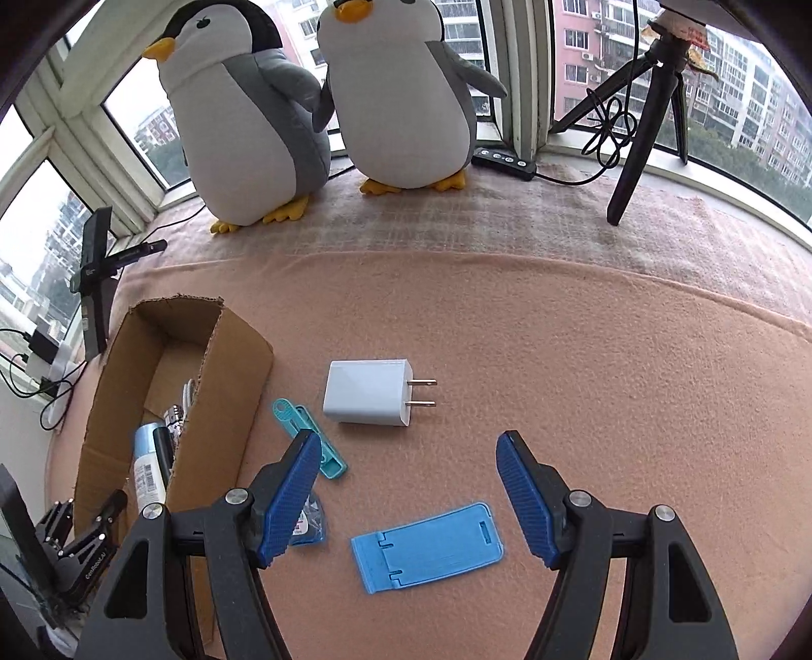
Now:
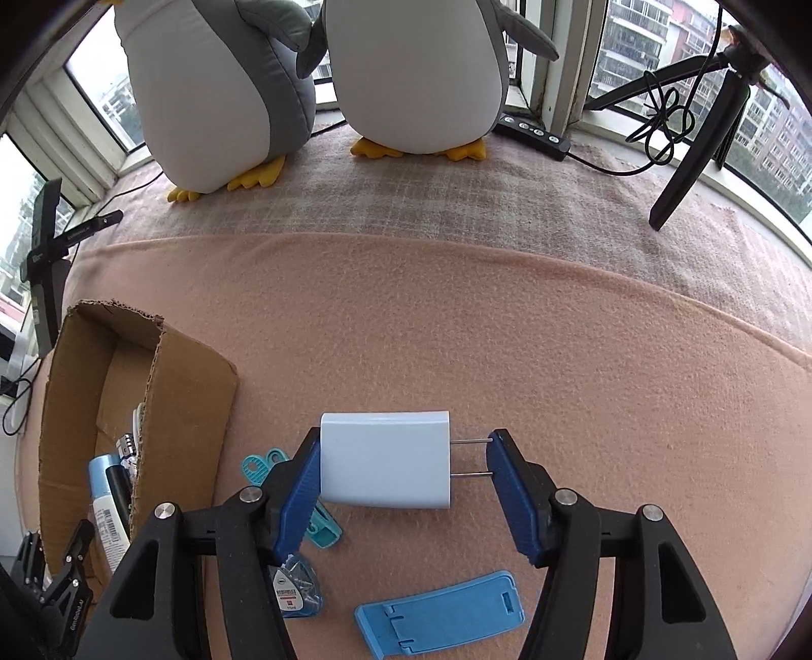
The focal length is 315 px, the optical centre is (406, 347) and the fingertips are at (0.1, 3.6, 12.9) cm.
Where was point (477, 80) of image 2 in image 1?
[448, 124]
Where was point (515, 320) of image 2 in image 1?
[482, 302]
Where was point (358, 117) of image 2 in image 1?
[363, 161]
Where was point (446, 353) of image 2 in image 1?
[429, 328]
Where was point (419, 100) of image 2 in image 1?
[408, 144]
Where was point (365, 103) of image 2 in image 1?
[367, 150]
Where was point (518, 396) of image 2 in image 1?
[485, 356]
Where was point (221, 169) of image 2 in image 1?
[256, 206]
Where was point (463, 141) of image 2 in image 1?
[445, 174]
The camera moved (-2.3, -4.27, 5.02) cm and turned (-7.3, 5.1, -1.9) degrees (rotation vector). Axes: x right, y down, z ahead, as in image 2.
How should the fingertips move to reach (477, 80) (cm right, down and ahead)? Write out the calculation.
Match in image 1: (448, 124)
Lens distortion: too large to triangulate
Depth by eye: about 13.7 cm
Right of the camera: about 4.3 cm
Down from the camera: about -16.3 cm
Offset = (right, down, depth) - fingertips = (4.3, -16.3, 13.7) - (0.1, 3.6, 12.9) = (4.2, -19.9, 0.8) cm
Is that point where the fingertips would close? no
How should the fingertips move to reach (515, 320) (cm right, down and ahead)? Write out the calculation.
Match in image 1: (482, 302)
Lens distortion: small
Without the rotation = (482, 302) rotated by (7.3, -5.1, 1.9) degrees = (457, 263)
Disparity in x = 457 - 515 = -58 px
Pixels from centre = 457 - 406 = 51 px
Depth = (focal length * move right - pixels from centre * move ahead) / disparity = (315 * (-2.3) - 51 * 5.02) / (-58) = (-724.5 - 256.02) / (-58) = -980.52 / (-58) = 16.9 cm
Right of the camera: about 6.1 cm
Down from the camera: about -1.5 cm
Offset = (right, down, depth) - fingertips = (6.1, -1.5, 16.9) - (0.1, 3.6, 12.9) = (6.0, -5.1, 4.0) cm
Is that point where the fingertips would close? no
